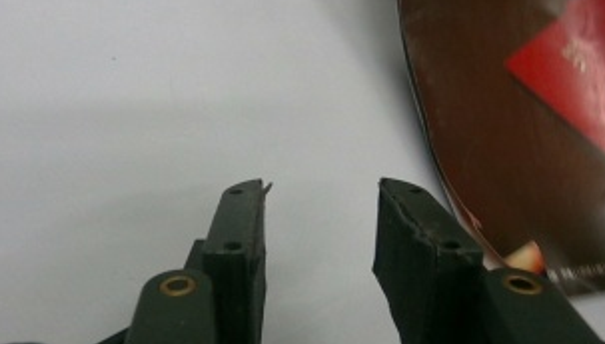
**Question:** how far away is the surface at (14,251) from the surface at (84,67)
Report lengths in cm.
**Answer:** 7.2

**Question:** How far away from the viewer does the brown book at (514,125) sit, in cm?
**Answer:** 20.2

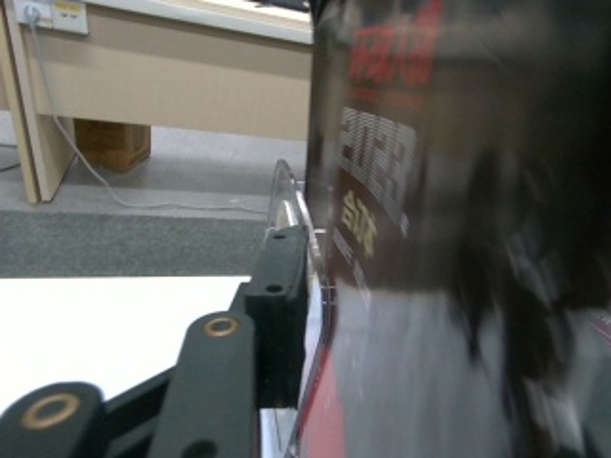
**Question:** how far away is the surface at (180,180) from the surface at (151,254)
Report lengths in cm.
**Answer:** 51.0

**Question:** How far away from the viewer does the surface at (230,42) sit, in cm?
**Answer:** 130.7

